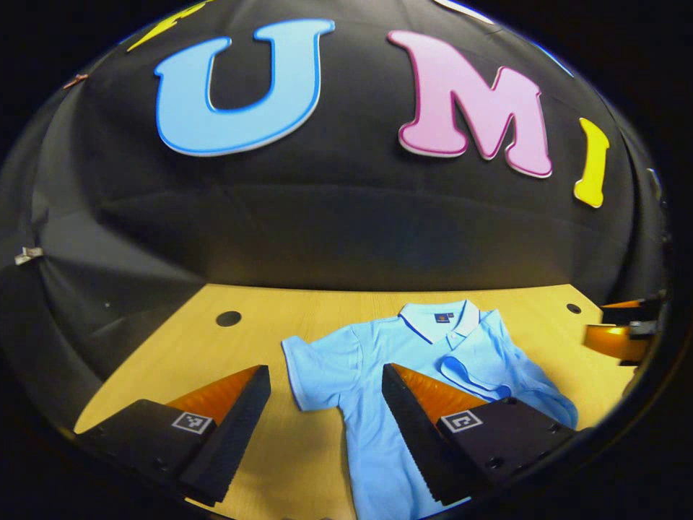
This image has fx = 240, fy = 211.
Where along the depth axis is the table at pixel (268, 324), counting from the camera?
Approx. 14.3 inches.
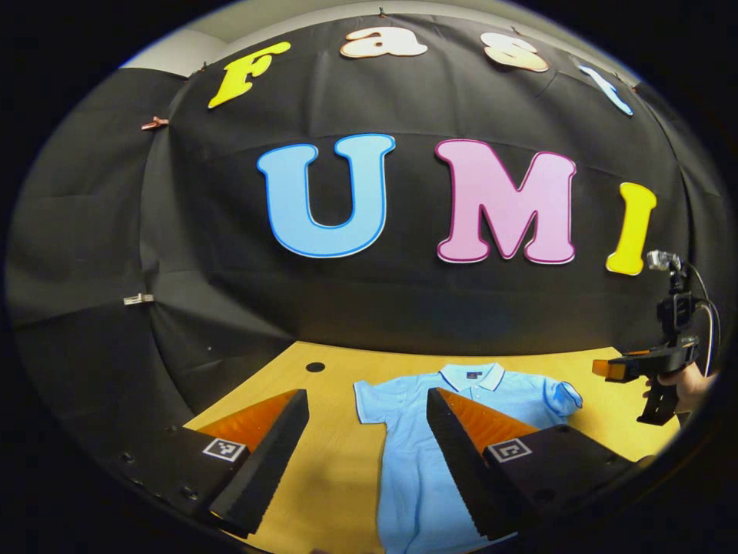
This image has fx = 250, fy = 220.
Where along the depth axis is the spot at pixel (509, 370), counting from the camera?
Approx. 20.5 inches.
